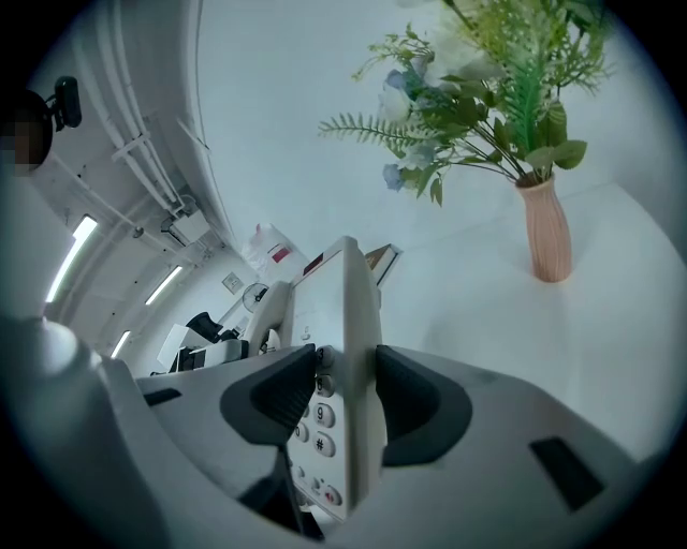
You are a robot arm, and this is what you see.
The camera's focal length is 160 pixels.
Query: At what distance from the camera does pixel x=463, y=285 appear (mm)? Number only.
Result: 250
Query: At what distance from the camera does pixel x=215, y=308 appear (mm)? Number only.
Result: 4173
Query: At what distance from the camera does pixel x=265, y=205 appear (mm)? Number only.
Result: 931
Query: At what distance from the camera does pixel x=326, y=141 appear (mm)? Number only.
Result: 390
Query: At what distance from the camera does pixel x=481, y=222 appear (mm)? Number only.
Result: 301
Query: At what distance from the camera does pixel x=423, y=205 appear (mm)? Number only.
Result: 371
